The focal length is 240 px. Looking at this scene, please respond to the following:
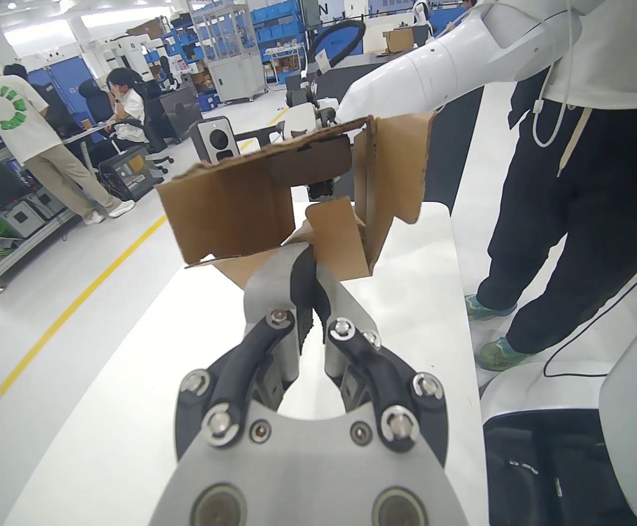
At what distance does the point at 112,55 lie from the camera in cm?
289.6

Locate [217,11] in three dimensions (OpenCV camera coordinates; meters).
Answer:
(-1.858, -5.084, 4.351)

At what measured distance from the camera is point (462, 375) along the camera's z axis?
30.5 centimetres

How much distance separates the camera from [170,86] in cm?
372.0

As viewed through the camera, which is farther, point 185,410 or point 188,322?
point 188,322

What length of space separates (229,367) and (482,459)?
1.073ft

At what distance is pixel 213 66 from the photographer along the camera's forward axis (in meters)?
4.66

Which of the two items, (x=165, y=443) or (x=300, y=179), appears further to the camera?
(x=165, y=443)

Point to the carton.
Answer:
(228,214)

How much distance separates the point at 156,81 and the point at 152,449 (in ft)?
15.79

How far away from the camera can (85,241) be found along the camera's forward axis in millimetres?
2046

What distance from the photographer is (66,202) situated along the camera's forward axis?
204.8 centimetres

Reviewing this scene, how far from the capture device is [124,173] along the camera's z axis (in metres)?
2.35

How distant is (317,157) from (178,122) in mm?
4521

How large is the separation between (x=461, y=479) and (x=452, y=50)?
49.7cm

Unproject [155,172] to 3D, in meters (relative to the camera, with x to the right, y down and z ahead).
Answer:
(-1.812, -1.093, 2.705)

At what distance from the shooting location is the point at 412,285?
0.41m

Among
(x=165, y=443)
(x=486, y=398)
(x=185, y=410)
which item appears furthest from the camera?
(x=486, y=398)
